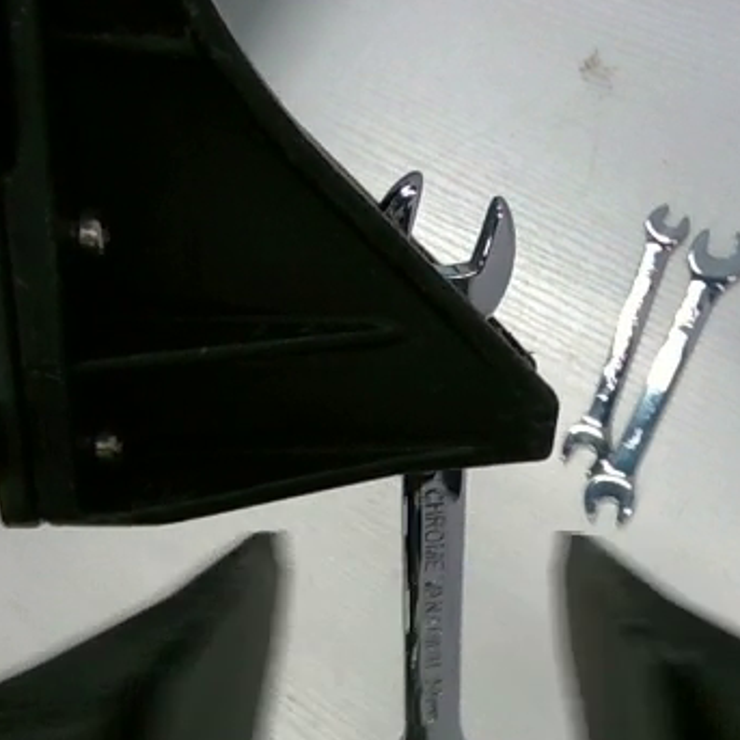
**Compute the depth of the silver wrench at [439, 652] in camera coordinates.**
0.16 metres or so.

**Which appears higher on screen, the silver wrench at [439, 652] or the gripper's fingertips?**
The gripper's fingertips are higher in the frame.

